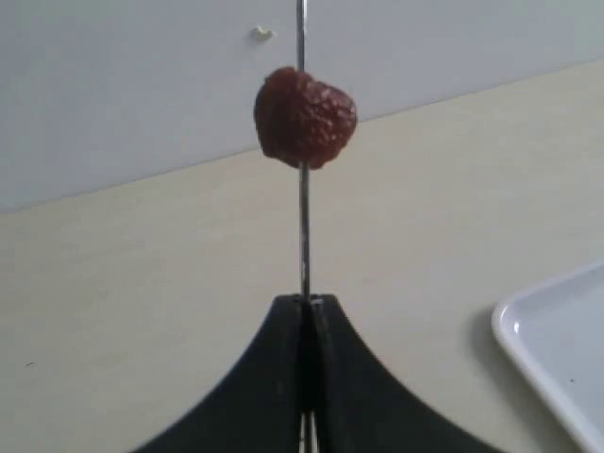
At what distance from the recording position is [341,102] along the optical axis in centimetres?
10.6

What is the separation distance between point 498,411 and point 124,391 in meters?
0.240

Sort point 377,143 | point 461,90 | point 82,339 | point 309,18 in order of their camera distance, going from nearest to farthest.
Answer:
point 82,339 < point 309,18 < point 377,143 < point 461,90

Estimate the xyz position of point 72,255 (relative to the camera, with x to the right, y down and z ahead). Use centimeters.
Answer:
(-20.4, 4.5, 42.0)

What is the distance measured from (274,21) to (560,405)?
374mm

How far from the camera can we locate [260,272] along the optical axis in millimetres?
381

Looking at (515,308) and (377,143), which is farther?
(377,143)

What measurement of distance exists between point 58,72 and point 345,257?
29.4 centimetres

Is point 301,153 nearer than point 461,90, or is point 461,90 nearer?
point 301,153

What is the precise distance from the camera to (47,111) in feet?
1.397

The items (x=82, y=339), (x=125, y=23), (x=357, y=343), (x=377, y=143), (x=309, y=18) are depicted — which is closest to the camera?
(x=357, y=343)

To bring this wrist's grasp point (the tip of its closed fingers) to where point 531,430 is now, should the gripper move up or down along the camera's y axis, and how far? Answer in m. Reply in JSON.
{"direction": "down", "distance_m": 0.098}

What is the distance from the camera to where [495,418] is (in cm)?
27.7

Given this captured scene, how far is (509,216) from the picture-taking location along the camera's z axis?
0.399 meters

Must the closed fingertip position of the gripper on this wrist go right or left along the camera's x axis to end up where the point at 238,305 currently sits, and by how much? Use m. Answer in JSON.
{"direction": "left", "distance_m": 0.049}

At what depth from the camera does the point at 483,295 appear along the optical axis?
342 millimetres

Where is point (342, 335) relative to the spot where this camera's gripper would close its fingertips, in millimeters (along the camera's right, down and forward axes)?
(7, -6, -26)

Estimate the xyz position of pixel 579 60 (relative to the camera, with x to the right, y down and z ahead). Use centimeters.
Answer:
(34.5, -17.8, 57.8)

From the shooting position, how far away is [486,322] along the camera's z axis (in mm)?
325

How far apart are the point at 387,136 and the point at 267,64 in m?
0.151

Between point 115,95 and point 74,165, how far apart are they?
8.8cm

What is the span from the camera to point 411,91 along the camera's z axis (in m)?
0.532

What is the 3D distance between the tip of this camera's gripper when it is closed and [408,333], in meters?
0.225

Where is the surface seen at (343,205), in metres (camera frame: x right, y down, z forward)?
(0.041, 0.000, 0.432)

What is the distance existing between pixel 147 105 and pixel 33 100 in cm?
9.6

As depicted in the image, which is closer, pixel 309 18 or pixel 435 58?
pixel 309 18

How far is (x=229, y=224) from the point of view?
1.409 feet
